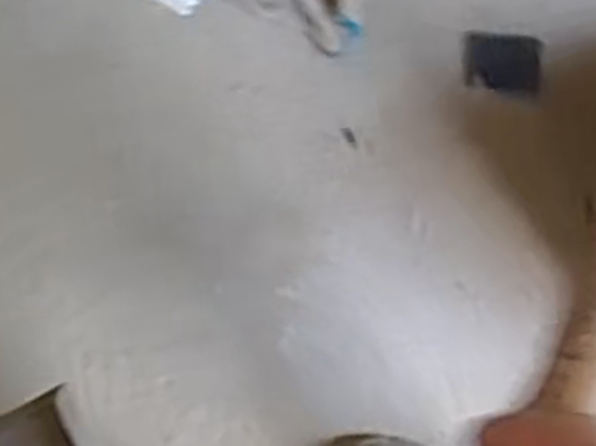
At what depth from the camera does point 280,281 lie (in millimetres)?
1125

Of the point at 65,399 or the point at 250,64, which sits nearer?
the point at 65,399

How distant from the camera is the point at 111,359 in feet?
3.72

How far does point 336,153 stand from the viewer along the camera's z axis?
110.8cm

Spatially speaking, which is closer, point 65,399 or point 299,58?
point 65,399

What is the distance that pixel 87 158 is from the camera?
43.95 inches

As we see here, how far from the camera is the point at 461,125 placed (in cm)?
111.1

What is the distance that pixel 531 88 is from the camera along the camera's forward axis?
1107mm

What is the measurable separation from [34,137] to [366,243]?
0.34 metres

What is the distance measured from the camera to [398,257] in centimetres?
111.5

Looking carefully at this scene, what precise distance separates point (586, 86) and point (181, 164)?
40.1cm

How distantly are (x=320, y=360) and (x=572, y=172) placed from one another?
0.31 metres

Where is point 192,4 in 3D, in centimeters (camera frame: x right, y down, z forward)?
(-9.9, -20.6, 108.1)

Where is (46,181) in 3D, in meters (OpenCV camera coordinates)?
(-0.245, -0.040, 1.115)

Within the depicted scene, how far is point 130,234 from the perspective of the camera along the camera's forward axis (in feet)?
3.70

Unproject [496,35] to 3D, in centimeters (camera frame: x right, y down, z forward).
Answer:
(19.1, -18.0, 109.9)

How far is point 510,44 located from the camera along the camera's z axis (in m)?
1.10

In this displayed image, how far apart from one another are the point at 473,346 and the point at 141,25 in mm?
453

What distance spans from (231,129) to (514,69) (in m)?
0.28

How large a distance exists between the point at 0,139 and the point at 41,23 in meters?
0.12

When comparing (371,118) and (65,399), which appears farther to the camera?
(371,118)
